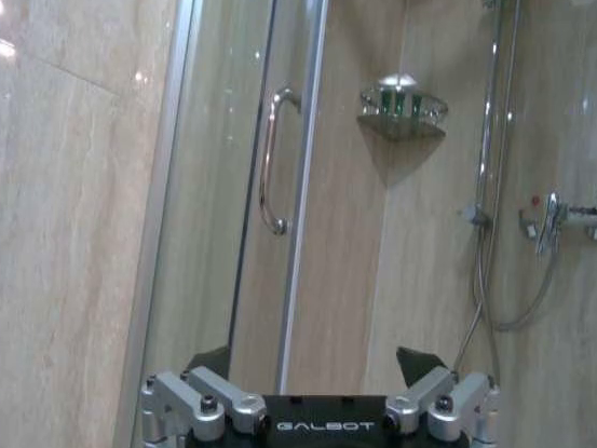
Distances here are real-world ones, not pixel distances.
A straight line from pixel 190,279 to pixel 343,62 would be 0.745 m long.
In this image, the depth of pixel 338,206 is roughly 1.193 m.
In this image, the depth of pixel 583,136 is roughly 0.919 m.
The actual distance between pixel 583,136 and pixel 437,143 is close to 0.401 m.
